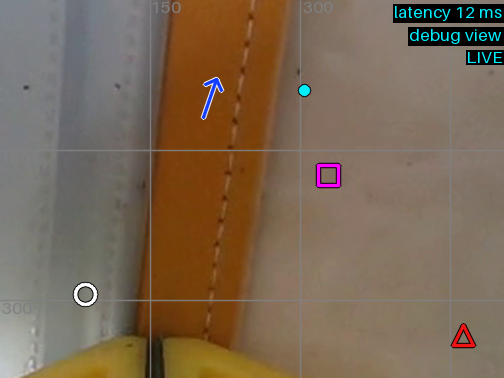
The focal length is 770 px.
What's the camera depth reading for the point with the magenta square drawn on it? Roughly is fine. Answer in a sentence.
The point with the magenta square drawn on it sits 9 cm from the camera.

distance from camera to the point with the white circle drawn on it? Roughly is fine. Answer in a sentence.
In camera coordinates, the point with the white circle drawn on it has a depth of 9 cm.

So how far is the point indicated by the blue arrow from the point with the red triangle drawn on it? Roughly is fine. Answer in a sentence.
The vector from the point indicated by the blue arrow to the point with the red triangle drawn on it has a length of 4 cm.

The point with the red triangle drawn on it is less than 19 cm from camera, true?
Yes

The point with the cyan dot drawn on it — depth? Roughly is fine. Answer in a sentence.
The range from the camera to the point with the cyan dot drawn on it is 9 cm.

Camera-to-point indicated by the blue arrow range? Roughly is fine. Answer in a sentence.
From the lens, the point indicated by the blue arrow is about 8 cm away.

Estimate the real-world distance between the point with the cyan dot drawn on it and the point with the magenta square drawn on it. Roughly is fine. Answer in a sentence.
The distance separating the point with the cyan dot drawn on it and the point with the magenta square drawn on it is roughly 1 cm.

